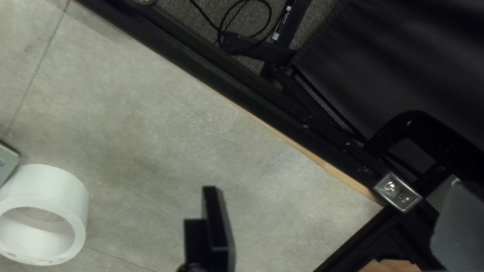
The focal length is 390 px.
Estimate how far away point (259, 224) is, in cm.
33.6
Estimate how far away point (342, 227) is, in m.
0.350
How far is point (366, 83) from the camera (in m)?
0.863
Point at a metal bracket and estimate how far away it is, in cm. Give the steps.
Pixel: (391, 186)
Endpoints: (381, 179), (413, 206)
Size in the image = sqrt((413 - 381)^2 + (206 - 179)^2) = 42 px
Physical size ≈ 3.4 cm
Distance from the camera = focal length * physical size / size in the image = 390 * 3.4 / 42 = 31.6 cm
